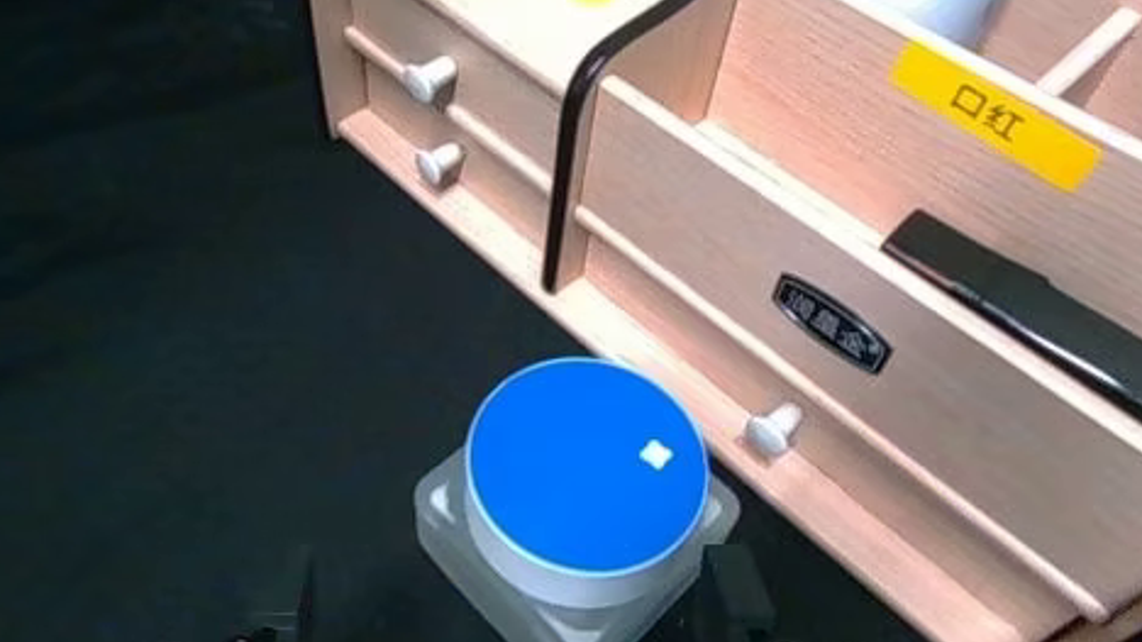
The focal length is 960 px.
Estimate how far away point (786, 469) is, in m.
0.27
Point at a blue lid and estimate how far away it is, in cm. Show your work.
Location: (584, 455)
Edge pixels: (467, 466), (706, 466)
Span in pixels = 706 − 467 = 239 px
Real span ≈ 5.2 cm
Distance from the camera = focal length × real span / span in pixels = 960 × 5.2 / 239 = 20.9 cm
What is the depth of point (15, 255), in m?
0.32
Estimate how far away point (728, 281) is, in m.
0.24
